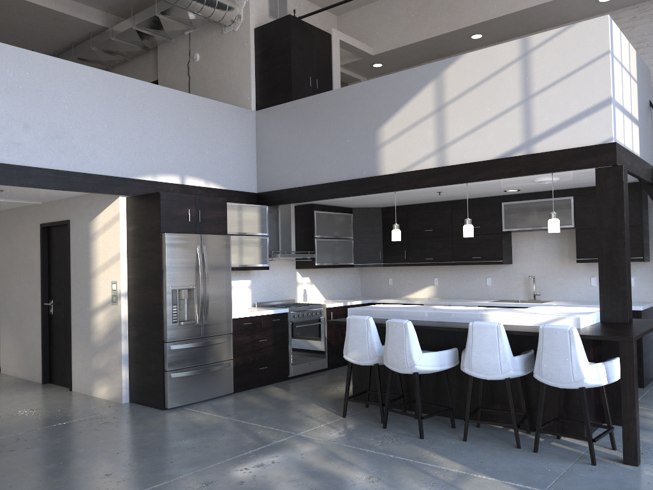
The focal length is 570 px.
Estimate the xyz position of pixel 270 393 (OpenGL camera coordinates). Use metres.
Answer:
(-0.63, -1.55, -6.26)

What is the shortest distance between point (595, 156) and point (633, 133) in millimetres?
950

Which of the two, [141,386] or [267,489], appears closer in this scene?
[267,489]

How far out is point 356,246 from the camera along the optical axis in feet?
28.3

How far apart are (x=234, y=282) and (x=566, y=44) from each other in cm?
455

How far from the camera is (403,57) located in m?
8.79

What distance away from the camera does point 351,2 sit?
28.4 feet

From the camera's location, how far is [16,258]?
25.1 ft

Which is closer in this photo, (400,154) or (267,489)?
(267,489)

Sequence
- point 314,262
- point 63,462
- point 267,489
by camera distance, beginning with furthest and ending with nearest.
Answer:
point 314,262
point 63,462
point 267,489

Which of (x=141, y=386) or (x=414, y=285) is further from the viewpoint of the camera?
(x=414, y=285)

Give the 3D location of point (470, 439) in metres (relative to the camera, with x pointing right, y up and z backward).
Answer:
(1.15, -1.48, -4.50)

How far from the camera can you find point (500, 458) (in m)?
4.04

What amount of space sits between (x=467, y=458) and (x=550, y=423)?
2.50 feet

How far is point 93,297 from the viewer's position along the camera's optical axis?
6351 millimetres

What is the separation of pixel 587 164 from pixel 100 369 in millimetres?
5360

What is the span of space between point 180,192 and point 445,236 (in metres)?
3.70

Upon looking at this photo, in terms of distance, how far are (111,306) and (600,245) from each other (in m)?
4.87

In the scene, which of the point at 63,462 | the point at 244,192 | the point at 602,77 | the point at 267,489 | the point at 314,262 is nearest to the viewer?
the point at 267,489

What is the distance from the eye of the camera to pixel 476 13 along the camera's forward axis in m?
7.60

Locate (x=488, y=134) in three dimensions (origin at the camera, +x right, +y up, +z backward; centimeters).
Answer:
(158, 116, -551)

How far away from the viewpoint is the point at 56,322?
7.03 metres

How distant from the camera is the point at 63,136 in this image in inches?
219
